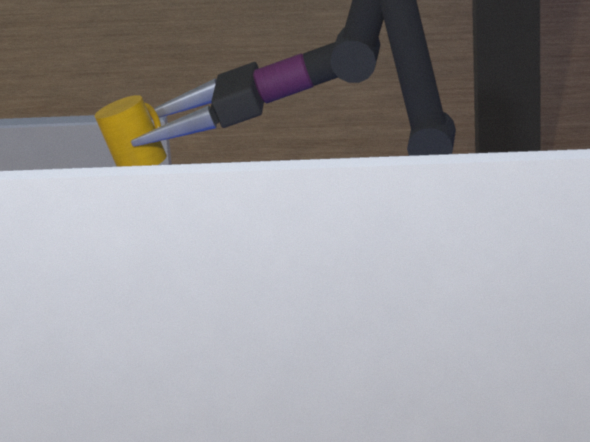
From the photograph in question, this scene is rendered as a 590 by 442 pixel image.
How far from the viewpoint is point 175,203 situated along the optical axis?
1801mm

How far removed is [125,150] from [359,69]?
350 millimetres

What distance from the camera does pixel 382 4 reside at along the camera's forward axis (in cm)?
264.7

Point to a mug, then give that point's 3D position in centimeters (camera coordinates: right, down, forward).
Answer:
(127,127), at (-23.4, -13.1, 274.1)

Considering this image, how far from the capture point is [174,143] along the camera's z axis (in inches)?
205.67

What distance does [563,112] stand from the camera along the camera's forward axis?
5.261m

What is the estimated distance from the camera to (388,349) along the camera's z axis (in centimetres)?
185.9

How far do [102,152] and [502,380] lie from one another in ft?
7.078

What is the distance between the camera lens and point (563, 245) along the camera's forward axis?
180.4 centimetres

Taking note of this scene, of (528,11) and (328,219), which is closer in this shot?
(328,219)

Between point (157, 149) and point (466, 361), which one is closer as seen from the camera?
point (466, 361)

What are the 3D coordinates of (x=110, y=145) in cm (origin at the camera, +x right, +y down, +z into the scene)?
(-26.0, -10.7, 276.1)

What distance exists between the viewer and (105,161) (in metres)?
3.934

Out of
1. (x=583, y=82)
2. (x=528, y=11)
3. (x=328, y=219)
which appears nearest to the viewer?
(x=328, y=219)

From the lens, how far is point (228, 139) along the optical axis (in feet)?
17.143

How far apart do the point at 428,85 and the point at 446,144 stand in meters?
0.086

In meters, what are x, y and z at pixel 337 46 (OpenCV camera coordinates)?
(0.059, -0.242, 2.703)

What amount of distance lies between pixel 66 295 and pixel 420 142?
37.81 inches
